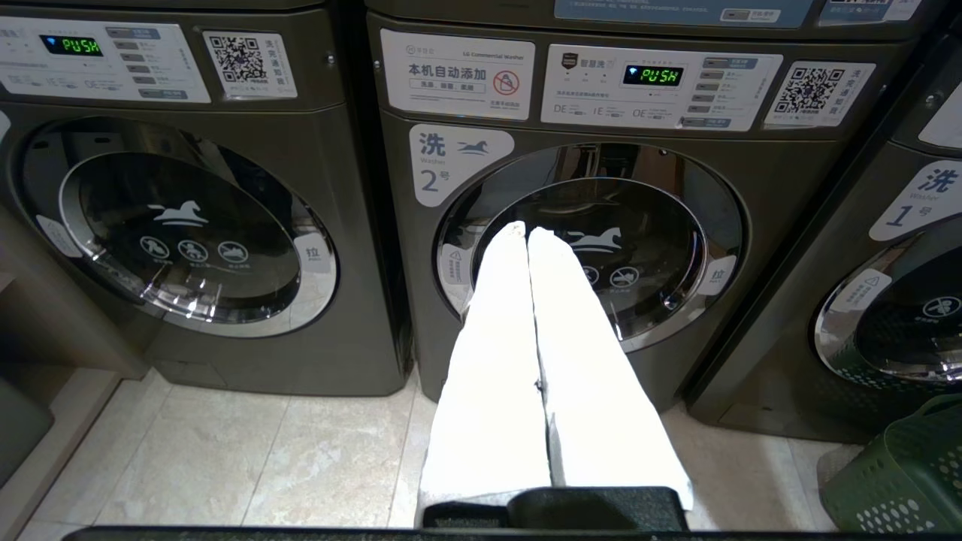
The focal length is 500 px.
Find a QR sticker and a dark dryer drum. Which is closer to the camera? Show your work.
QR sticker: at (249, 55), depth ≈ 62.7 cm
Dark dryer drum: at (185, 179), depth ≈ 80.0 cm
Depths: 62.7 < 80.0
Answer: QR sticker
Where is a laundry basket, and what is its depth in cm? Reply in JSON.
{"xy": [893, 493], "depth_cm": 94.9}
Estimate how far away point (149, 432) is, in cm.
127.3
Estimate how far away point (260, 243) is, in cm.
90.2
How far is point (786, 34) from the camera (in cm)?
56.0
